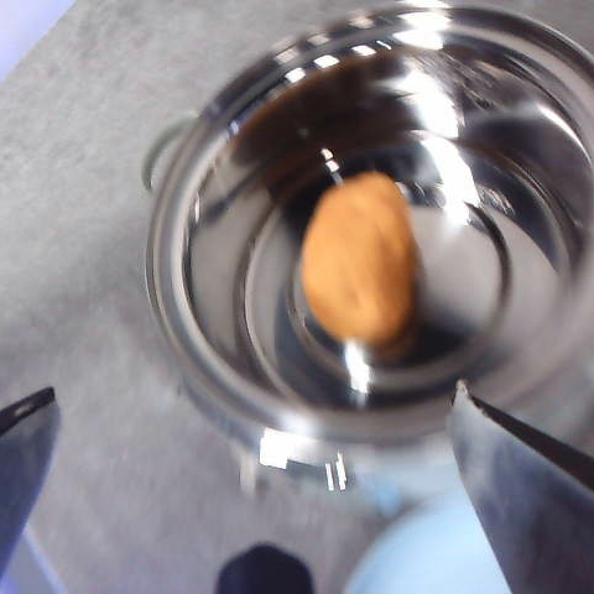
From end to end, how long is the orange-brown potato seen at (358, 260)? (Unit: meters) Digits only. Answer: 0.092
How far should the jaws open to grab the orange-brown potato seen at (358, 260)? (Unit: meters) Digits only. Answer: 0.059
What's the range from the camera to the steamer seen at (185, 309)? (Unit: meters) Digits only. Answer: 0.293
